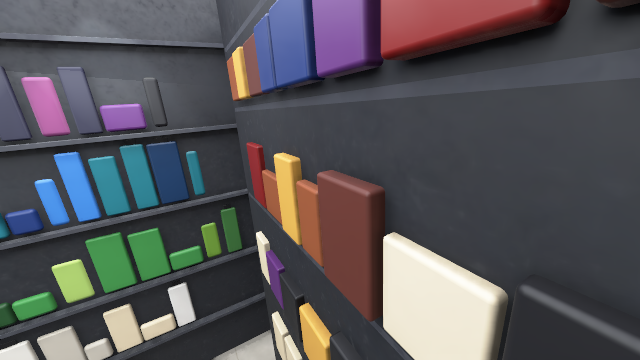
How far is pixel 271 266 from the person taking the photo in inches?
48.00

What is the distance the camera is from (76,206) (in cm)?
133.9

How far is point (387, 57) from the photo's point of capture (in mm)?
326

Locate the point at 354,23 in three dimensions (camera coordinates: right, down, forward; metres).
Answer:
(0.051, -0.232, 0.363)

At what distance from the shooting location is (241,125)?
131.5 cm

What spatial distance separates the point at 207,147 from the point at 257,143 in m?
0.686

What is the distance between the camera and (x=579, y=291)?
0.232 meters

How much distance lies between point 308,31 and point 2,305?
2.057 meters

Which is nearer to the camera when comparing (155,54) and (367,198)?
(367,198)

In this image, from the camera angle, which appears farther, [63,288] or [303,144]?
[63,288]

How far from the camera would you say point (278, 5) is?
0.557m

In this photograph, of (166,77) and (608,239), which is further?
(166,77)

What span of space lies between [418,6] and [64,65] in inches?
67.49

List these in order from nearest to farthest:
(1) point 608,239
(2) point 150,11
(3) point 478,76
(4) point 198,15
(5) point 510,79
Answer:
1. (1) point 608,239
2. (5) point 510,79
3. (3) point 478,76
4. (2) point 150,11
5. (4) point 198,15

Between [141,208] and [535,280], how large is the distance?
1.806 m

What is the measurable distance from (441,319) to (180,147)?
5.380 feet

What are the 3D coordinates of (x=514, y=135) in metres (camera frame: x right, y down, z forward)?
(0.200, -0.046, 0.251)

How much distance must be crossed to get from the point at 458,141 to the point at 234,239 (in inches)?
70.66

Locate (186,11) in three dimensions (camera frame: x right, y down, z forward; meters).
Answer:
(-0.769, -0.970, 1.408)

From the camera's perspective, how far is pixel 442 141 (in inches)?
12.68

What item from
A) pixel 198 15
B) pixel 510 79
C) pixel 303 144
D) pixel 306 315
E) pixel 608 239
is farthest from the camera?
pixel 198 15

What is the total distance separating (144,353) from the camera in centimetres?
170.3

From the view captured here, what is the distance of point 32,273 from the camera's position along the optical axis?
132.4 cm
